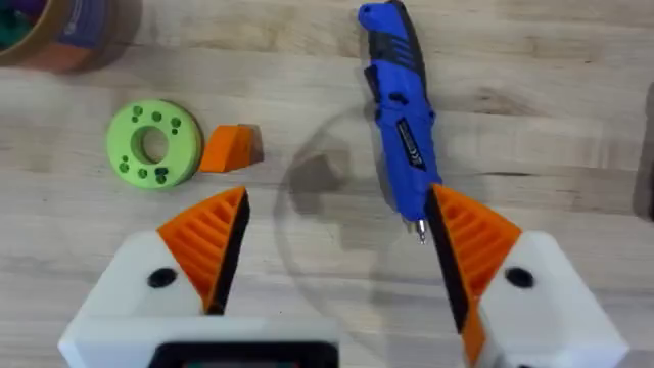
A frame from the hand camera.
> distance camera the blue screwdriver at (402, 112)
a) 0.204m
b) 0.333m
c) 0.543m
b) 0.333m
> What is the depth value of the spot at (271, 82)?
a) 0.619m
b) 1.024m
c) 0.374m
c) 0.374m
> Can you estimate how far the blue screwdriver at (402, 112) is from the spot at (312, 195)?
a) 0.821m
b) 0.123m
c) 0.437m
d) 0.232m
b) 0.123m
